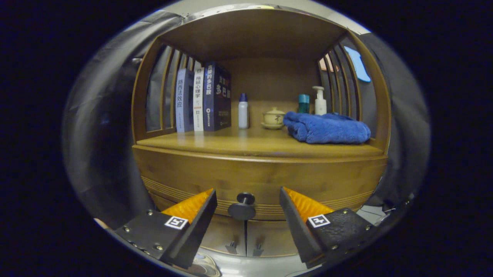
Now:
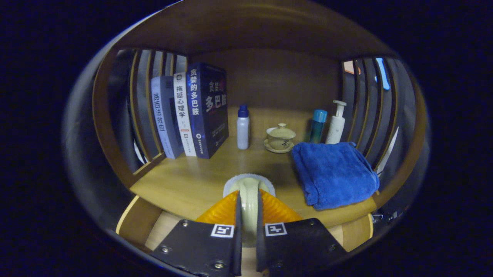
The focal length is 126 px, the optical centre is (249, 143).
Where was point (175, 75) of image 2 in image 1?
[196, 70]
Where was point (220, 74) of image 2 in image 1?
[227, 74]
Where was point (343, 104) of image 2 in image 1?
[321, 89]
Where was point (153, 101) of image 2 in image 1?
[177, 85]
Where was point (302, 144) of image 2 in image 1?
[291, 112]
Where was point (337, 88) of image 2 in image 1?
[317, 82]
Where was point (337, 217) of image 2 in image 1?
[335, 149]
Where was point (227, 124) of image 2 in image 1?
[230, 113]
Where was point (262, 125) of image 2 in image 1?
[258, 113]
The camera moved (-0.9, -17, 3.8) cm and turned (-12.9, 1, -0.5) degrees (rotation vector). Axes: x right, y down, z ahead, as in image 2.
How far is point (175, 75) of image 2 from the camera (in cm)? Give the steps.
In image 1: (196, 70)
Lens distortion: too large to triangulate
Estimated depth ~ 21.5 cm
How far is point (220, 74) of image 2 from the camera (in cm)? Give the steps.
In image 1: (227, 74)
Lens distortion: too large to triangulate
Estimated depth ~ 30.1 cm
